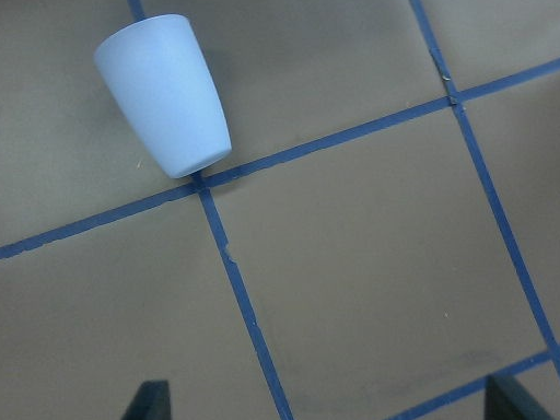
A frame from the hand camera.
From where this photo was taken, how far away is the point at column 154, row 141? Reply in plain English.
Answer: Roughly 38.3 cm from the viewpoint.
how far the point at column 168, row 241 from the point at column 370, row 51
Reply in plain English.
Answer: Roughly 24.2 cm in a straight line.
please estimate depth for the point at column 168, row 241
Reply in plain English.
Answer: Looks like 42.1 cm.
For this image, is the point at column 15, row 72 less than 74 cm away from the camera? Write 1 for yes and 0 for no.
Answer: 1
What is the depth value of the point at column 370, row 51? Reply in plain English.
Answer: About 45.3 cm from the camera.
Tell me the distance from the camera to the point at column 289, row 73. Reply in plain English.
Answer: Roughly 44.4 cm from the viewpoint.
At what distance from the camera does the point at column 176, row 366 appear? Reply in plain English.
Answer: About 41.2 cm from the camera.
